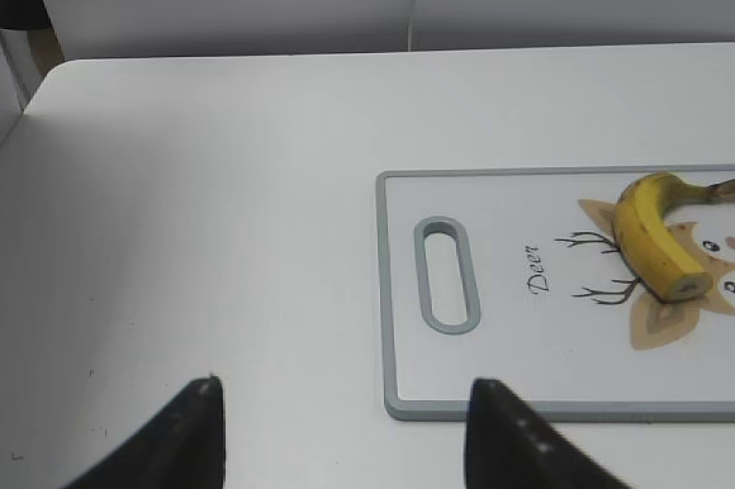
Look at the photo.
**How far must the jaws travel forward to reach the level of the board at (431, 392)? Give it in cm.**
The forward distance from the fingertips along the gripper's pointing direction to the board at (431, 392) is 23.3 cm.

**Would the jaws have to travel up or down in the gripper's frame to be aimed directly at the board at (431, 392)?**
In gripper coordinates, pointing straight at the board at (431, 392) requires the gripper to move down.

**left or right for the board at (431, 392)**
The board at (431, 392) is positioned to the gripper's right.

